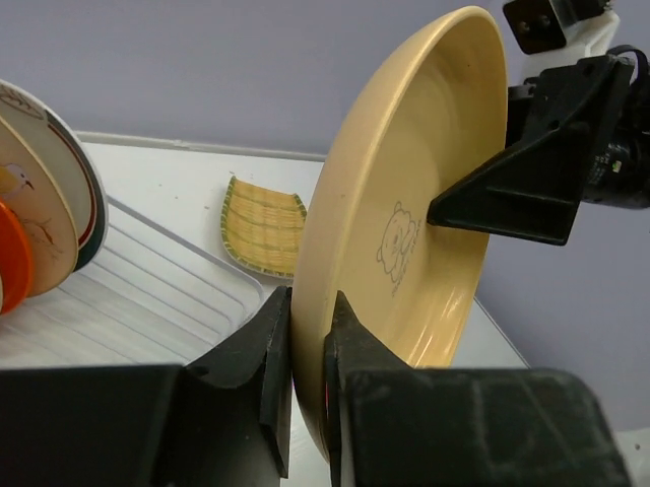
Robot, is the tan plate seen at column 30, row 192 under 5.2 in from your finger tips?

No

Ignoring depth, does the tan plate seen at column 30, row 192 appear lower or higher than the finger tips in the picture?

Higher

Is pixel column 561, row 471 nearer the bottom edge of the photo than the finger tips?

Yes

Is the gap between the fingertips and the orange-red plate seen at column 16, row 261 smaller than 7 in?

No

